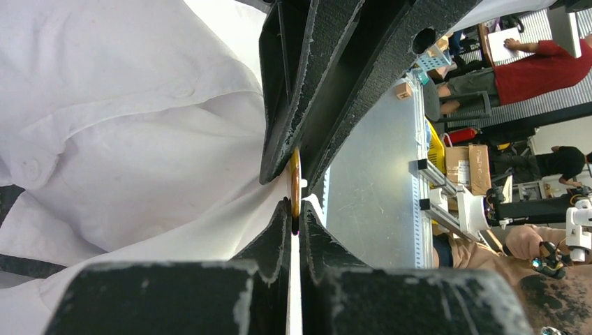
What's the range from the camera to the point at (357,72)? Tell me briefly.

The depth of the point at (357,72) is 4.4 in.

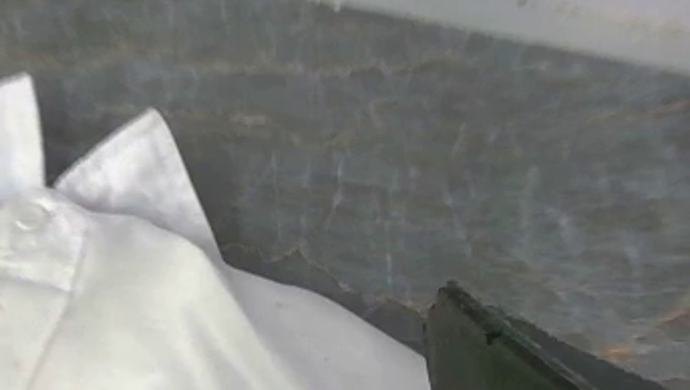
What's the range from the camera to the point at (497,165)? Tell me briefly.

The depth of the point at (497,165) is 14.2 in.

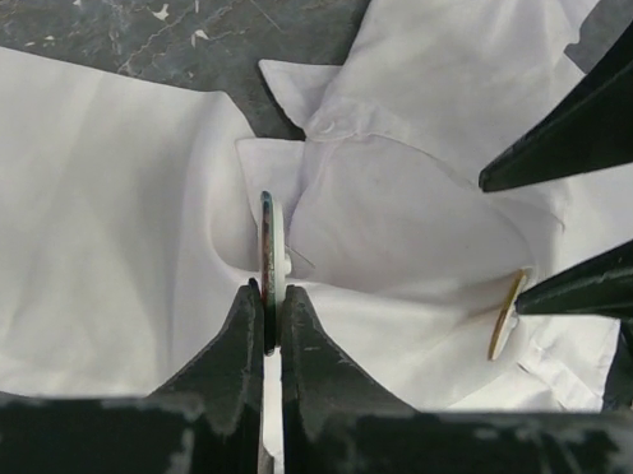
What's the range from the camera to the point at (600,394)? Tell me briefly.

The depth of the point at (600,394) is 18.2 in.

